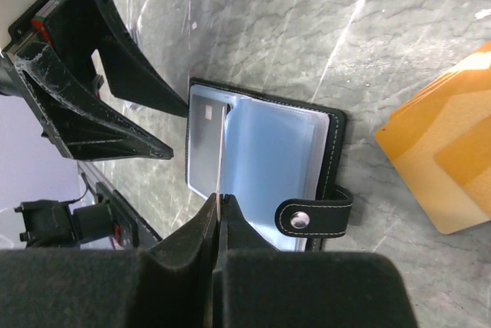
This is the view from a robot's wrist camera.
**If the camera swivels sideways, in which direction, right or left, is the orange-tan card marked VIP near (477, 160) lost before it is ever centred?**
Left.

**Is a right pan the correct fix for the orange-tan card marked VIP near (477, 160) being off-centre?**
Yes.

